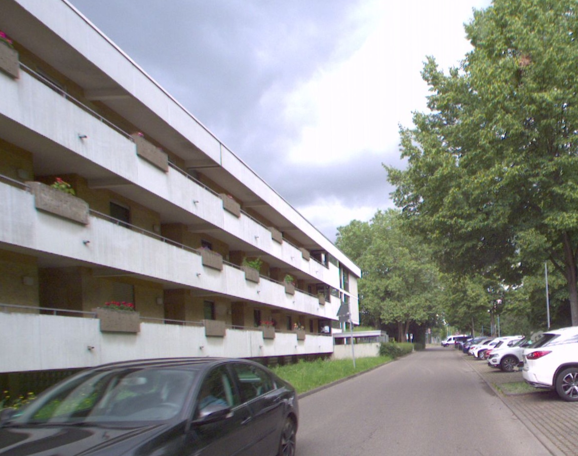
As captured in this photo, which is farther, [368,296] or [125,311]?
[368,296]

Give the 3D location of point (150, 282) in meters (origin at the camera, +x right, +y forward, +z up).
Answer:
(-4.80, 20.29, -2.11)

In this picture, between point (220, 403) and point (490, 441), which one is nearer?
point (220, 403)

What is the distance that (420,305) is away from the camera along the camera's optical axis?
224 ft

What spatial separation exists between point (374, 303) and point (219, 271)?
5009 cm

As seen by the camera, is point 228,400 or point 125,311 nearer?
point 228,400

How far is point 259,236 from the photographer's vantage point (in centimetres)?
2712

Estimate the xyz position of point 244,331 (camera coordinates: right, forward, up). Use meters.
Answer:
(-1.96, 23.75, -4.69)

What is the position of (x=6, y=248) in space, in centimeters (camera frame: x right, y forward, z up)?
(-644, 1447, -70)

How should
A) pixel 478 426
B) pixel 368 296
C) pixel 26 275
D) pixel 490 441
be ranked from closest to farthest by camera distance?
pixel 490 441, pixel 478 426, pixel 26 275, pixel 368 296

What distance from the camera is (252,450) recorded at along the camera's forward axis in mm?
4942

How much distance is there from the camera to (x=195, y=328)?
19.6 metres

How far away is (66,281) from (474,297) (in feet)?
82.8

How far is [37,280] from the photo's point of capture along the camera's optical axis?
15.5m

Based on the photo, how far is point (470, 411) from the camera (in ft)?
31.3

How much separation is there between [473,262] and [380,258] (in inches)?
2337

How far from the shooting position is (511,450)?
5835mm

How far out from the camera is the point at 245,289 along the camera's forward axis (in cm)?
2454

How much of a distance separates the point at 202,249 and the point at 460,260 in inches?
435

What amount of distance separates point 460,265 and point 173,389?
946cm

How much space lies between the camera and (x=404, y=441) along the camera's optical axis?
6.92 metres

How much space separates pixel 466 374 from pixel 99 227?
47.6ft

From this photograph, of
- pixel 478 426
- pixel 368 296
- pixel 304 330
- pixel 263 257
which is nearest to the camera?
pixel 478 426
